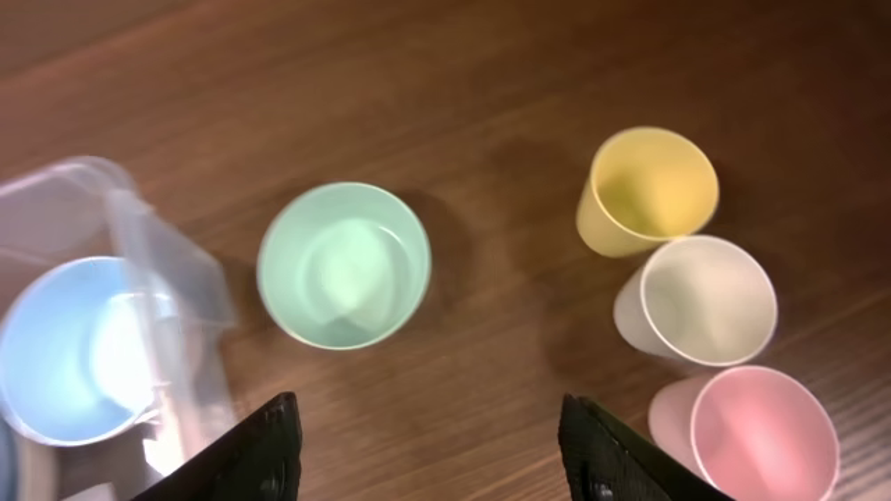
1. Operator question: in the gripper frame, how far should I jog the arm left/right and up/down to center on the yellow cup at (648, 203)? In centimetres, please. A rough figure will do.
To center the yellow cup at (648, 203) on the tool axis, the gripper moves 16 centimetres to the right and 4 centimetres down.
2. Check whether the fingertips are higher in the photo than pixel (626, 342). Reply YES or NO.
NO.
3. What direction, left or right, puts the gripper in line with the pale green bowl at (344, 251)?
It's left for the pale green bowl at (344, 251).
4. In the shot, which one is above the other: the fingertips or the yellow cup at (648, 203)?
In the shot, the yellow cup at (648, 203) is above the fingertips.
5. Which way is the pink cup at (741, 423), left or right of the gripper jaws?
Right!
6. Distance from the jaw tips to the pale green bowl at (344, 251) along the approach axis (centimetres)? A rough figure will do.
26 centimetres.
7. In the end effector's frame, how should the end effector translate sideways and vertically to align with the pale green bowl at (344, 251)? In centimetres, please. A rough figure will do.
To line the gripper up with the pale green bowl at (344, 251) in its own frame, it should move 8 centimetres to the left and 8 centimetres down.
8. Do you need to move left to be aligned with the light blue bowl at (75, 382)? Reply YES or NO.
YES
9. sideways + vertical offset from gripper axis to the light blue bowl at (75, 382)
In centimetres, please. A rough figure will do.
Aligning the claw with the light blue bowl at (75, 382) in gripper coordinates takes 26 centimetres to the left and 15 centimetres down.
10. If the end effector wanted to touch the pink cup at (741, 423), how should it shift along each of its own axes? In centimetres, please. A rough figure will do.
The TCP reaches the pink cup at (741, 423) after a tool-frame translation of 20 centimetres to the right, 16 centimetres down and 16 centimetres forward.
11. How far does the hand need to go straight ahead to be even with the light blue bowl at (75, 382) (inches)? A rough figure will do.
The light blue bowl at (75, 382) is 7 inches ahead.
